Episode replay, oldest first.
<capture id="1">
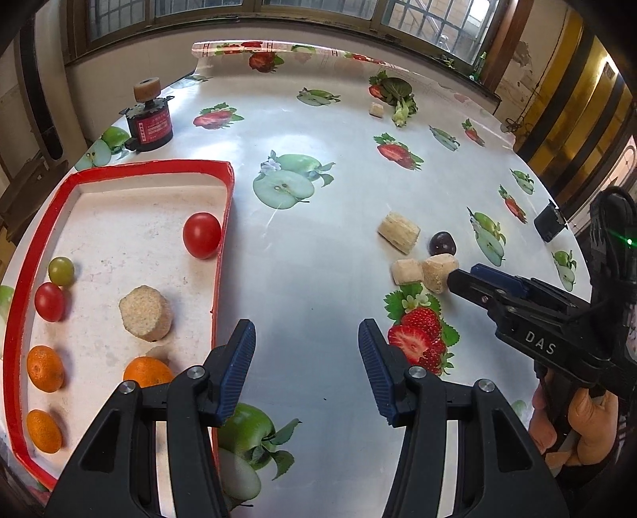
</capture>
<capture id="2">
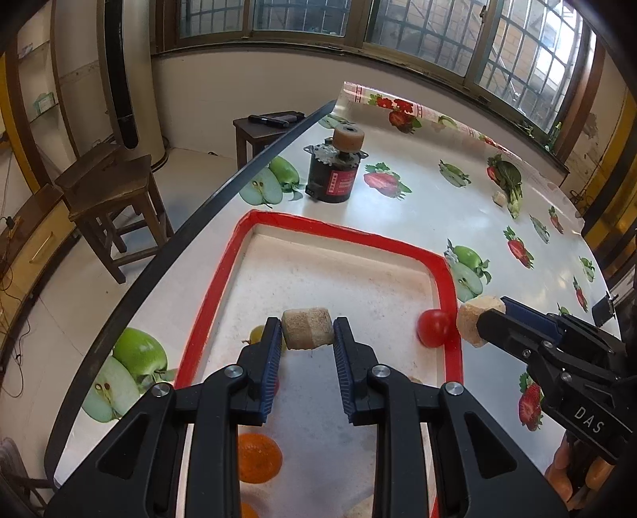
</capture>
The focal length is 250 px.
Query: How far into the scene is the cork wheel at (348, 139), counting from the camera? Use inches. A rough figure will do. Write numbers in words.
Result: Nine inches.
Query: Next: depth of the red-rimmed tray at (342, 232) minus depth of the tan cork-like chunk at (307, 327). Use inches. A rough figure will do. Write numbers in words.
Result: Four inches.
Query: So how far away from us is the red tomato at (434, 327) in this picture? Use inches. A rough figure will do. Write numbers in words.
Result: Seven inches.
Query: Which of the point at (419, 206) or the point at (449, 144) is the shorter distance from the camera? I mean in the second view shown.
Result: The point at (419, 206).
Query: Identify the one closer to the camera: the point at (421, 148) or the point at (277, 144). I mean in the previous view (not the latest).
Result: The point at (277, 144).
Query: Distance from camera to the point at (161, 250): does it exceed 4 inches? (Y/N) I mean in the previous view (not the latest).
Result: Y.
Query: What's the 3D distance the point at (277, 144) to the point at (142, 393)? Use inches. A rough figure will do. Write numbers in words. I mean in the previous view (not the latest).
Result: Eleven inches.
